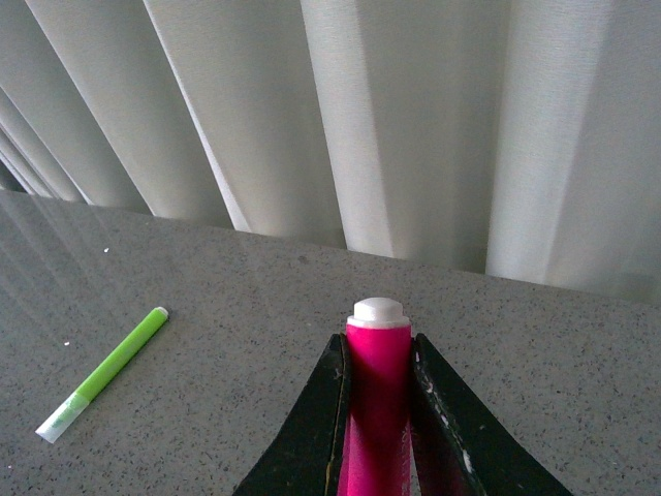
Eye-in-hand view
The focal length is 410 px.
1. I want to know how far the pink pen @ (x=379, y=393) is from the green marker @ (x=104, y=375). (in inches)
13.0
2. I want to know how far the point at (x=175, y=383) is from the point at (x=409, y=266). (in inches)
9.1
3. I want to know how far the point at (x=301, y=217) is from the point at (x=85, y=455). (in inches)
11.4
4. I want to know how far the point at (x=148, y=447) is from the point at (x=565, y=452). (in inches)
10.9
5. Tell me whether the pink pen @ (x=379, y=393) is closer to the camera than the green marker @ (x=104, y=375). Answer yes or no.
Yes
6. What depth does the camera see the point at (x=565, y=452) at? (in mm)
239
